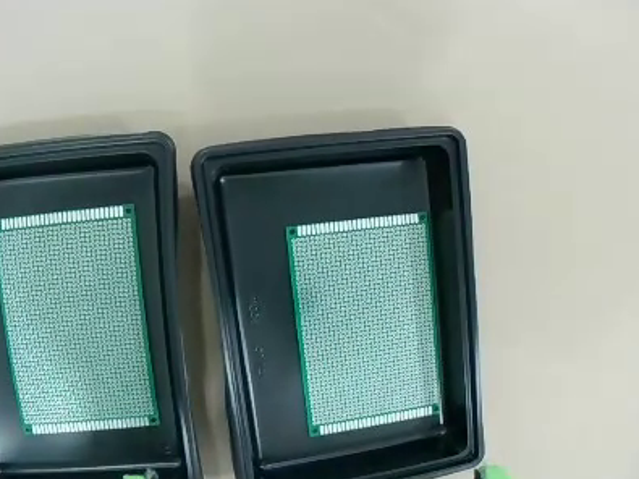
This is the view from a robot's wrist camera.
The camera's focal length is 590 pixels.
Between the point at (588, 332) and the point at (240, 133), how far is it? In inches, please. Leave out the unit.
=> 10
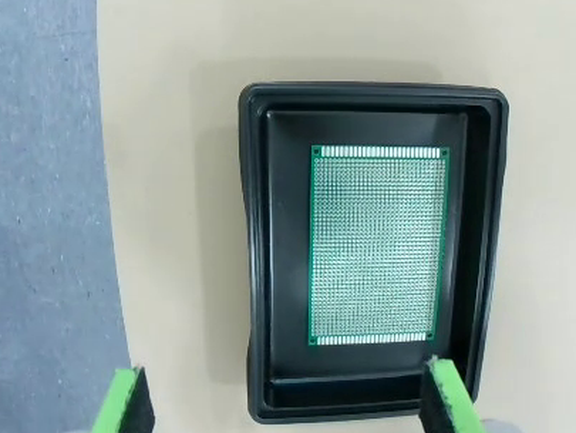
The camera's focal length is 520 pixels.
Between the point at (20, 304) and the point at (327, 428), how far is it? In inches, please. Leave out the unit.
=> 44
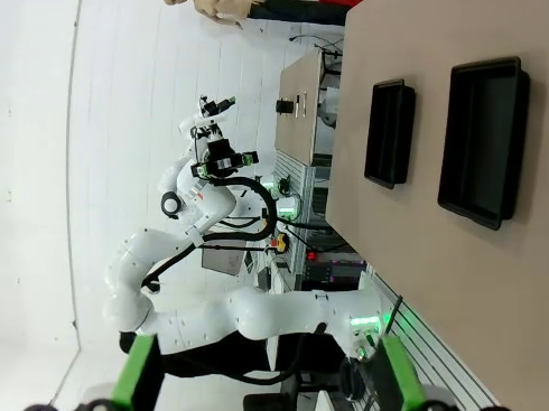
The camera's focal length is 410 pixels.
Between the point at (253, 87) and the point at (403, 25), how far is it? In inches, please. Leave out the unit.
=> 114
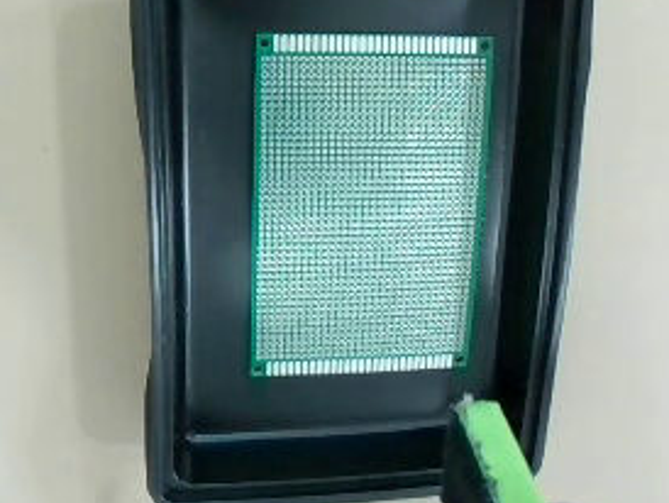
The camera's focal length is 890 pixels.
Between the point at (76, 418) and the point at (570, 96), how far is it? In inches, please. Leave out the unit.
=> 8
